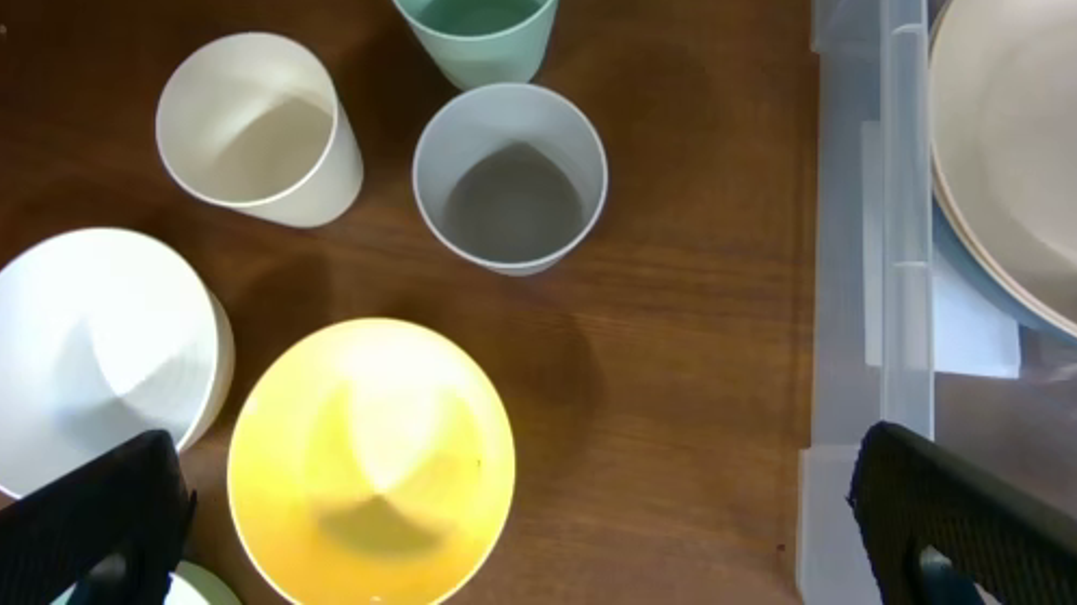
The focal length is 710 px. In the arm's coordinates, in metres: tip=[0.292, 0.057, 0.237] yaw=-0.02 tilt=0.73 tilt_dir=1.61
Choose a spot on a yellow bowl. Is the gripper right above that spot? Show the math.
Yellow bowl: at (370, 433)
Spot straight below the gripper: (548, 428)
Gap right in the picture ≈ -0.085 m
Gap up in the picture ≈ -0.003 m
Picture right, in the arm's axes = (cos(yaw), sin(yaw)) = (cos(-0.02), sin(-0.02)) = (1.000, -0.020)
Picture up, in the arm's axes = (-sin(yaw), cos(yaw)) = (0.020, 1.000)
Move = gap right · picture right + gap up · picture up = -0.085 · (1.000, -0.020) + (-0.003) · (0.020, 1.000) = (-0.085, -0.001) m
Goal = tip + move = (0.292, 0.057) + (-0.085, -0.001) = (0.207, 0.056) m
Distance to move = √((-0.085)² + (-0.001)²) = 0.085 m
Lined up (within 0.02 m)? 0.085 ≥ 0.02, so no
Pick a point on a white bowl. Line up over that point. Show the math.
White bowl: at (83, 357)
Spot straight below the gripper: (548, 428)
Gap right in the picture ≈ -0.234 m
Gap up in the picture ≈ 0.030 m
Picture right, in the arm's axes = (cos(yaw), sin(yaw)) = (cos(-0.02), sin(-0.02)) = (1.000, -0.020)
Picture up, in the arm's axes = (-sin(yaw), cos(yaw)) = (0.020, 1.000)
Move = gap right · picture right + gap up · picture up = -0.234 · (1.000, -0.020) + 0.030 · (0.020, 1.000) = (-0.233, 0.035) m
Goal = tip + move = (0.292, 0.057) + (-0.233, 0.035) = (0.059, 0.092) m
Distance to move = √((-0.233)² + 0.035²) = 0.236 m
Lined up before the move (within 0.02 m)? 0.236 ≥ 0.02, so no
